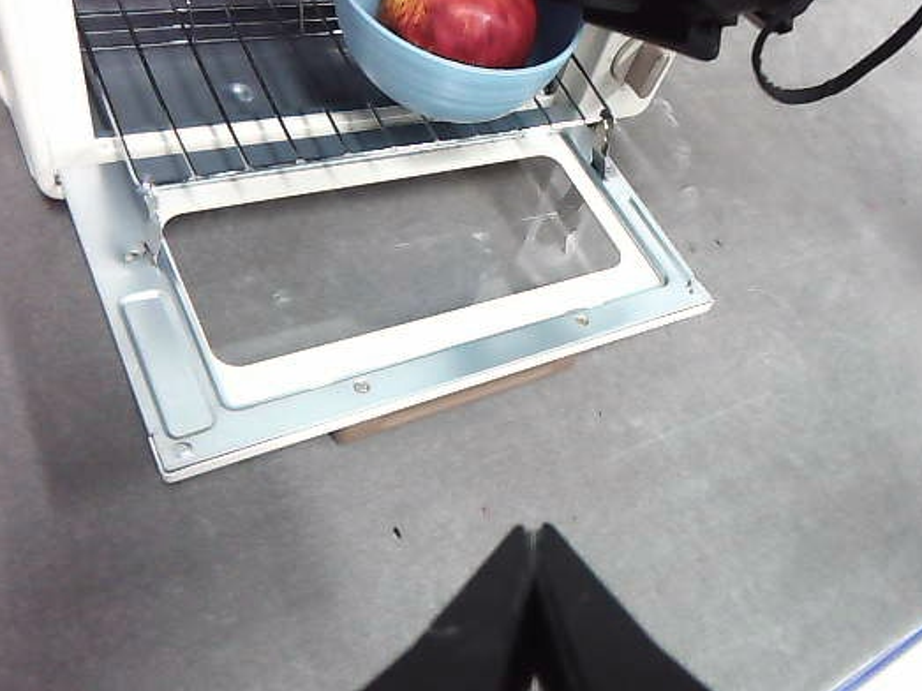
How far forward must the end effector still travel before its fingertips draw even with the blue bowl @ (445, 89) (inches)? 10.9
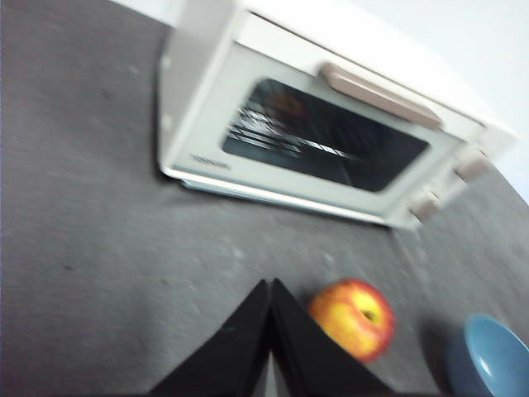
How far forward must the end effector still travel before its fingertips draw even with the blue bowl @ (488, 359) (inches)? 9.6
